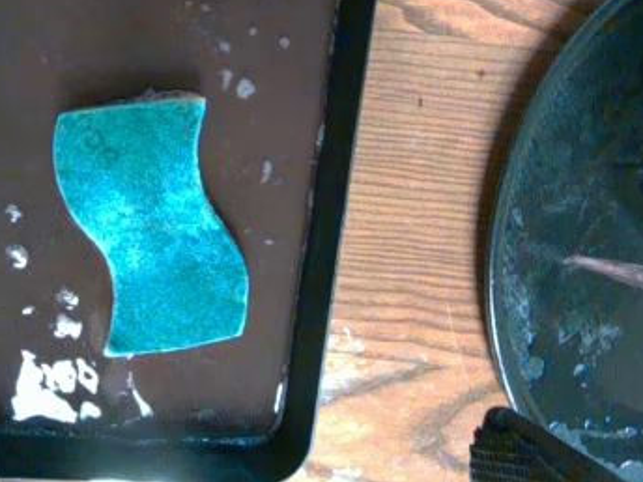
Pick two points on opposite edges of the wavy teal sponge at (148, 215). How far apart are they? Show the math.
Physical size ≈ 12.0 cm
Endpoints: (121, 104), (182, 349)
Size in pixels = sqrt((182 - 121)^2 + (349 - 104)^2) = 252 px
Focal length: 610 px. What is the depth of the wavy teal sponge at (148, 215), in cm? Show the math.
Distance from the camera = focal length * physical size / size in pixels = 610 * 12.0 / 252 = 29.0 cm
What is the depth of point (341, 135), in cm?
29.6
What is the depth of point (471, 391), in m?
0.347
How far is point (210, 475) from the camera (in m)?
0.298
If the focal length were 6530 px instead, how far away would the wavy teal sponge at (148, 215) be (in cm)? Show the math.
Distance from the camera = focal length * physical size / size in pixels = 6530 * 12.0 / 252 = 311.0 cm
